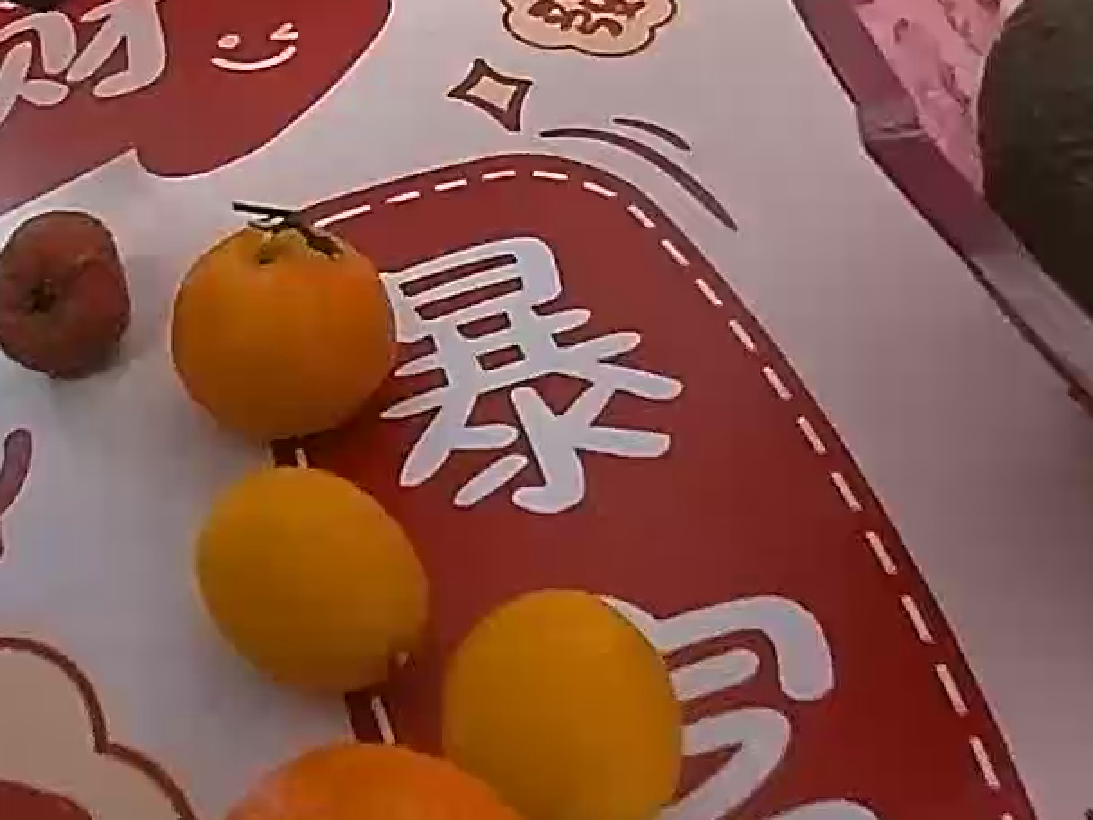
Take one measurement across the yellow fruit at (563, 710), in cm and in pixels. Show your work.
True size ≈ 3.5 cm
Edges: (469, 630), (669, 800)
Apparent size = sqrt((669 - 469)^2 + (800 - 630)^2) = 262 px
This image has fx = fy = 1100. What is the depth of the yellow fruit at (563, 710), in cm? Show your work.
Distance from the camera = focal length * true size / apparent size = 1100 * 3.5 / 262 = 14.7 cm
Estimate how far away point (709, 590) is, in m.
0.172
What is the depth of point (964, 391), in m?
0.186
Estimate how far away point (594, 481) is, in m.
0.187
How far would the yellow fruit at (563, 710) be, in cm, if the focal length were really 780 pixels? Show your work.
Distance from the camera = focal length * true size / apparent size = 780 * 3.5 / 262 = 10.4 cm
